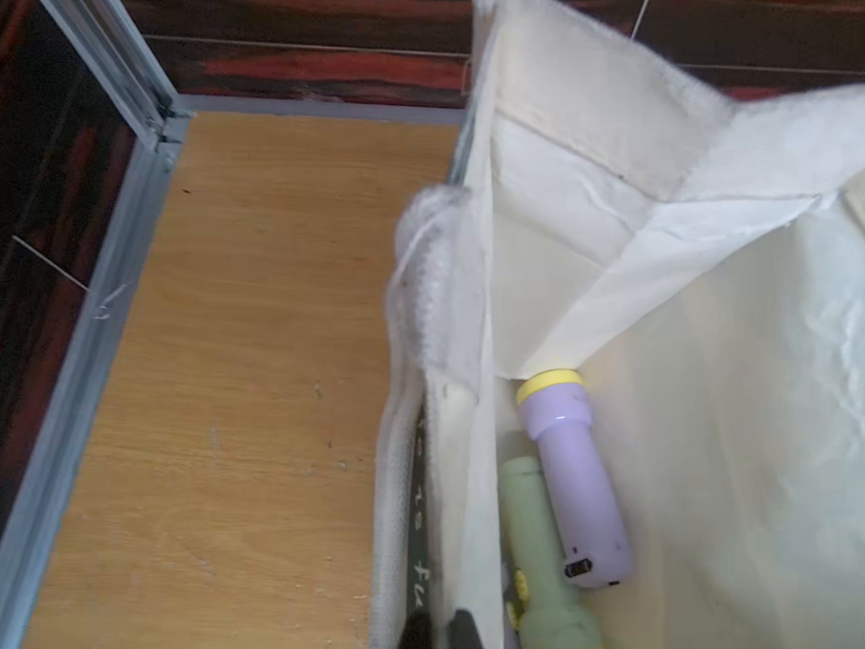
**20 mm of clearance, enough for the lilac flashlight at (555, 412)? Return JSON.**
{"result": false}

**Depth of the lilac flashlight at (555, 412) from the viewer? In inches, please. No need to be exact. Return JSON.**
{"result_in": 10}

